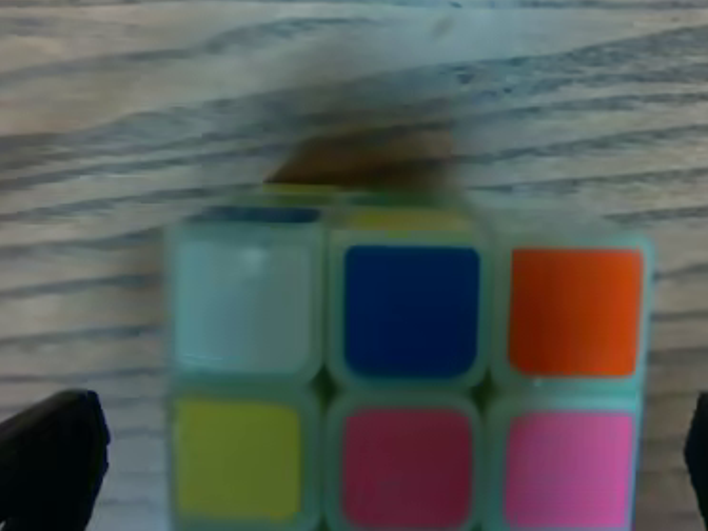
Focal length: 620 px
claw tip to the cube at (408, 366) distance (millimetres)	30
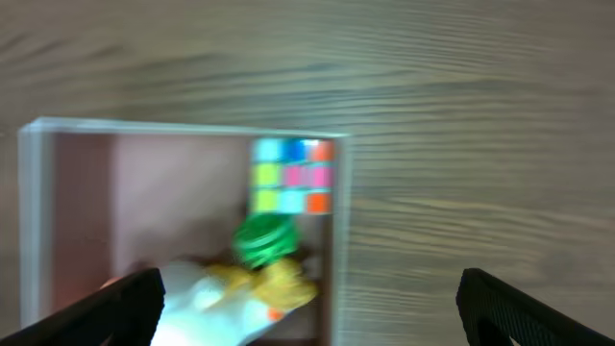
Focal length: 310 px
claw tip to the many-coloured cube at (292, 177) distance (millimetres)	143
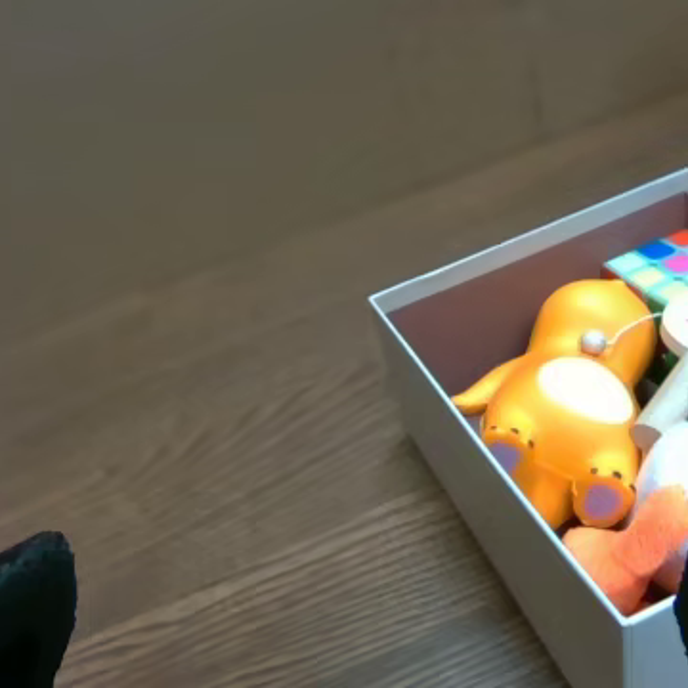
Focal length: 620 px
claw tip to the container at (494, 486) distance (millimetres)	125
